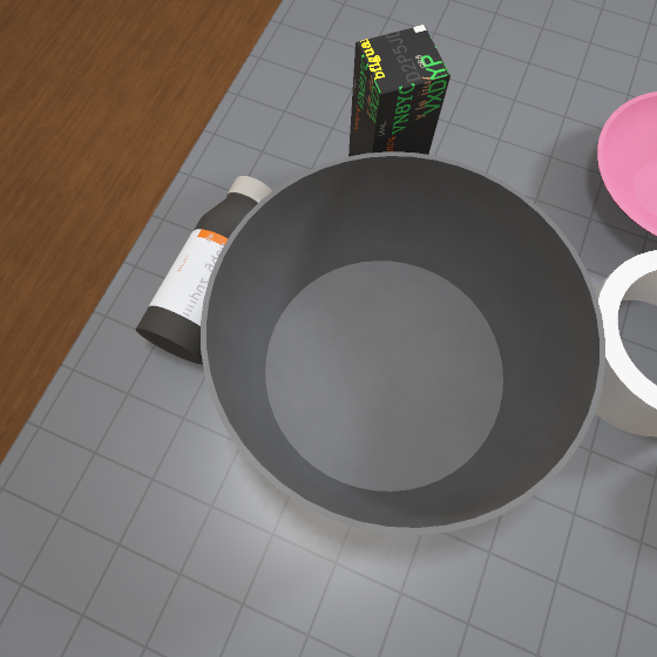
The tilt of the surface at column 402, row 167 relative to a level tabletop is 88°.
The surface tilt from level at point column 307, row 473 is 68°.
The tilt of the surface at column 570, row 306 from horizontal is 86°.
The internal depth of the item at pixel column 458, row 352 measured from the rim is 83 millimeters.
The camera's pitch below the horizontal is 71°.
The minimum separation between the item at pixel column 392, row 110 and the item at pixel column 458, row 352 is 17 millimeters.
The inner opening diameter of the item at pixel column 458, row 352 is 180 millimeters.
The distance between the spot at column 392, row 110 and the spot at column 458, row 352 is 144 millimeters.
